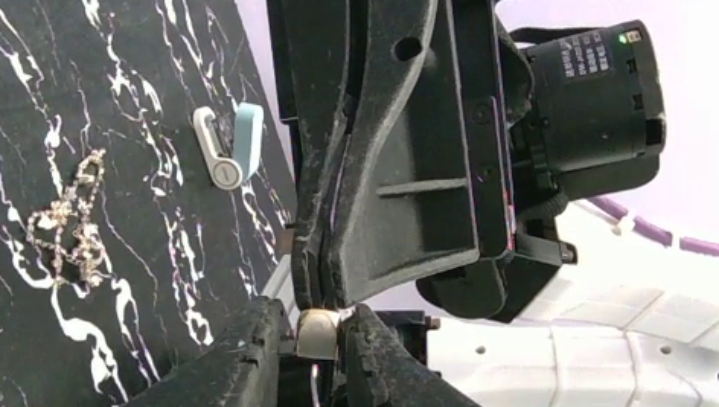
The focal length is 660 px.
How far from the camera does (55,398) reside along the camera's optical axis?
1.029 feet

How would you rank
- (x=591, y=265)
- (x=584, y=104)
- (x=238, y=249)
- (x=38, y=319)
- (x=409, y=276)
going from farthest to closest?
(x=238, y=249), (x=591, y=265), (x=38, y=319), (x=584, y=104), (x=409, y=276)

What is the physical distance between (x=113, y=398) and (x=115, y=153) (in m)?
0.148

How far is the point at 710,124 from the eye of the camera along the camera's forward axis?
0.651 metres

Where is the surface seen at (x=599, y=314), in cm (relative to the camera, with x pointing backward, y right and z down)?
(-36.5, 13.1, 6.1)

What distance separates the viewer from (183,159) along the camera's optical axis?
0.484 metres

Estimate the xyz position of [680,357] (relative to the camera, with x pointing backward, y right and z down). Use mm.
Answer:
(-436, 208, 101)

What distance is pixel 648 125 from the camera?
26.8 cm

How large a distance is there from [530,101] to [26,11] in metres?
0.267

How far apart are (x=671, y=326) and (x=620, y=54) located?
0.612ft

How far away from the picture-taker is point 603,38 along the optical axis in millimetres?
269

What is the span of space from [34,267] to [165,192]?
143 millimetres

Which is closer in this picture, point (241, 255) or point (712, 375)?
point (712, 375)

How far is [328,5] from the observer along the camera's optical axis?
200 mm

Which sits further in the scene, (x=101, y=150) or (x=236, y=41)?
(x=236, y=41)

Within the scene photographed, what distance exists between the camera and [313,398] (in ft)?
1.549

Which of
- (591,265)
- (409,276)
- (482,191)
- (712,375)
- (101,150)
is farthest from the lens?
(712,375)

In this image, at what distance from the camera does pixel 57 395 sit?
0.314 meters

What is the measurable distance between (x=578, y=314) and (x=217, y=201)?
11.41 inches

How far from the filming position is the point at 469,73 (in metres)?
0.216

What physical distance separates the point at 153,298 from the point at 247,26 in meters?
0.350

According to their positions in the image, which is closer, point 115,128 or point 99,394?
point 99,394

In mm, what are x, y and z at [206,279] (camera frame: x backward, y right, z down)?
(-485, -115, 57)
